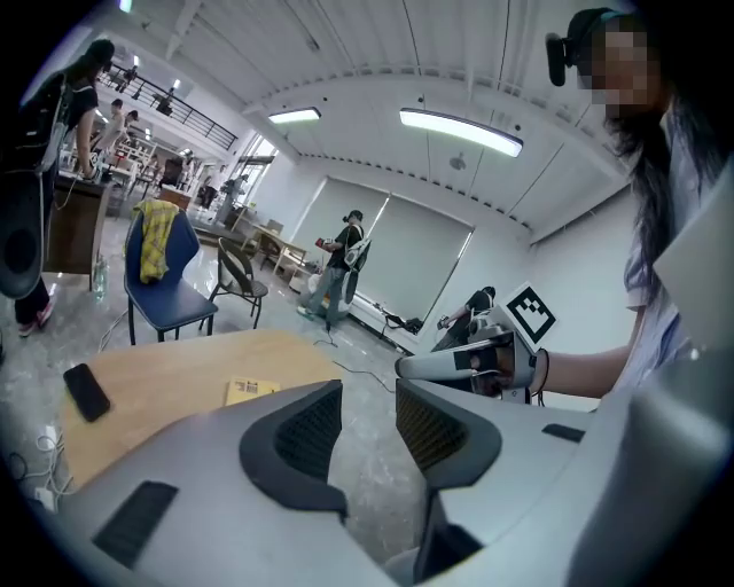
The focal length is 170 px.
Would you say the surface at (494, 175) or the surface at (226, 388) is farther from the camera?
the surface at (494, 175)
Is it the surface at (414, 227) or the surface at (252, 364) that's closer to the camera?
the surface at (252, 364)
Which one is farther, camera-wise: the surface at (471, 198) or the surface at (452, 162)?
the surface at (471, 198)
